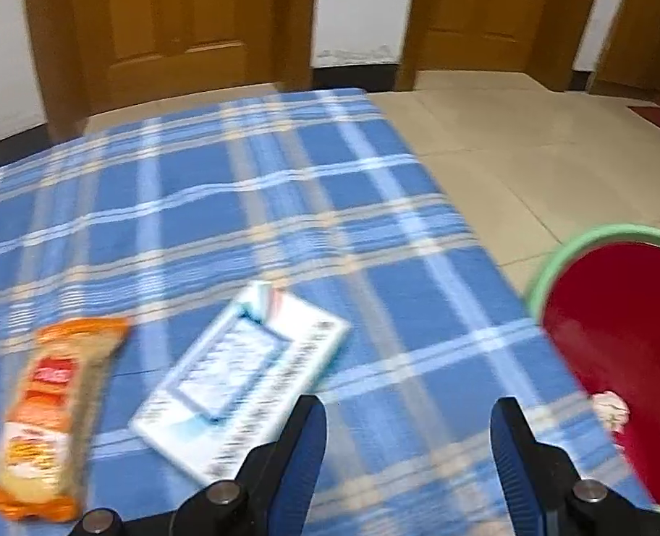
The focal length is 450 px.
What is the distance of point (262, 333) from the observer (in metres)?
0.182

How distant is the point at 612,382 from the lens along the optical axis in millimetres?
390

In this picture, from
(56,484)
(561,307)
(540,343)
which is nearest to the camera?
(56,484)

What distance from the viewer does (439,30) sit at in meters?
1.743

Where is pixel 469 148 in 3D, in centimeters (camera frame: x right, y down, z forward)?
(45.8, -40.9, 141.4)

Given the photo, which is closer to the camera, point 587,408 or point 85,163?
point 587,408

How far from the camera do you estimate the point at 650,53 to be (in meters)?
1.828

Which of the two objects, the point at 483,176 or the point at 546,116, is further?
the point at 546,116

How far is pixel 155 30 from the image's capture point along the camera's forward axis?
1404 millimetres

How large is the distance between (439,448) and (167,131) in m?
0.302

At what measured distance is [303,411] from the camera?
0.357 ft

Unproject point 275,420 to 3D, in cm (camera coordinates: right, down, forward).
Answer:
(-2.1, 5.5, 15.5)

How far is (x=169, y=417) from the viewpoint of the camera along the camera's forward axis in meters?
0.154

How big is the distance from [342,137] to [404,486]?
24.6 centimetres

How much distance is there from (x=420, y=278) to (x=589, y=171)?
1494 mm

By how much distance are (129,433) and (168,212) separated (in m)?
0.140

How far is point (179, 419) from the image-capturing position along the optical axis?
6.05 inches

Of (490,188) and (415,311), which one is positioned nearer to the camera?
(415,311)

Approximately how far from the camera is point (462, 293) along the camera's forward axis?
222mm

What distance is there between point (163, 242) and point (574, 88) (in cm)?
237.5

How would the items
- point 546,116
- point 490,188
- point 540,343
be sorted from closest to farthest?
point 540,343 → point 490,188 → point 546,116

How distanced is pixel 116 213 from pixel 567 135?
1.779 m

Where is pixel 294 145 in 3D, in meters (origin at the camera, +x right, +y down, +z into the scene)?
(-0.027, -0.088, 0.313)
